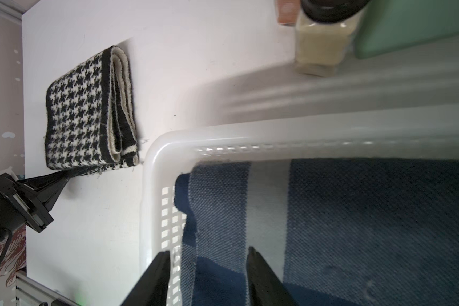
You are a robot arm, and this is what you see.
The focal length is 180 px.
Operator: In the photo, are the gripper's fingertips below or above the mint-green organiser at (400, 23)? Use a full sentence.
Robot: In the photo, the gripper's fingertips are below the mint-green organiser at (400, 23).
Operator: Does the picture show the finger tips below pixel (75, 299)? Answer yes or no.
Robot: No.
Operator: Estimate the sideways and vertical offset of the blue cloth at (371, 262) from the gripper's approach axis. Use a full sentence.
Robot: The in-plane displacement from the gripper axis to the blue cloth at (371, 262) amounts to 0.112 m to the right and 0.025 m down.
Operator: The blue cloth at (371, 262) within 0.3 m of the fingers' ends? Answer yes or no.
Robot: Yes.
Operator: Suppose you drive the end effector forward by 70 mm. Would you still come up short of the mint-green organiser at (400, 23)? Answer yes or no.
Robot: Yes.
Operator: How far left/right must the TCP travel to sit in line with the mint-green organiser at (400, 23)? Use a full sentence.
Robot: The lateral offset of the mint-green organiser at (400, 23) from the gripper fingertips is 0.150 m to the right.
